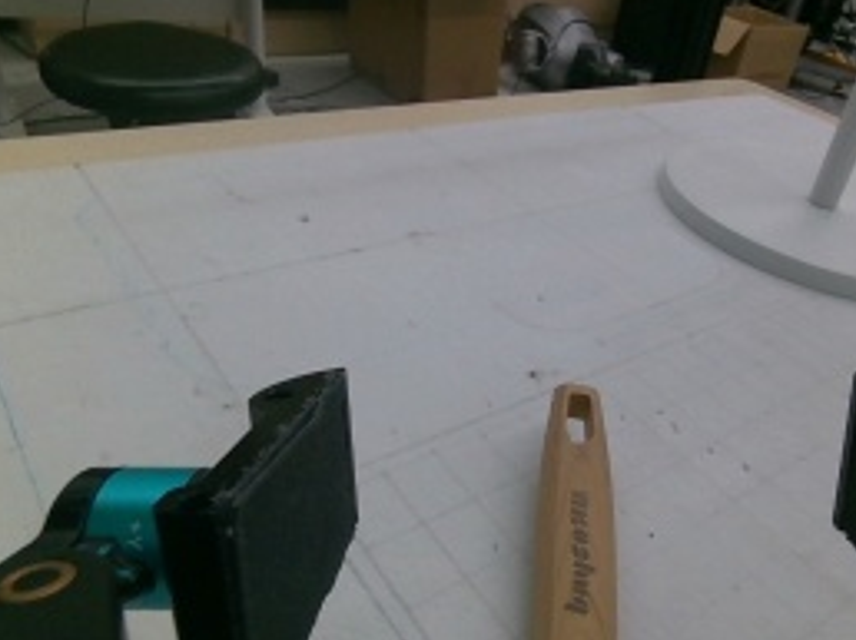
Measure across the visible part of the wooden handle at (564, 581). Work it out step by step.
Real size ≈ 2.1 cm
Opposite edges: (535, 581), (615, 581)
Size in pixels = 615 − 535 = 80 px
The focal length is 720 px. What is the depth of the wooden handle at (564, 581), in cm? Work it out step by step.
Depth = focal length × real size ÷ size in pixels = 720 × 2.1 ÷ 80 = 18.9 cm
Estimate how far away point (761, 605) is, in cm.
22.1
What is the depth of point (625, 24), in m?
3.117
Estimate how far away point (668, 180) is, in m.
0.449
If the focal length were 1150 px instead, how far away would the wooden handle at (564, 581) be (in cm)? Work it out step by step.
Depth = focal length × real size ÷ size in pixels = 1150 × 2.1 ÷ 80 = 30.2 cm
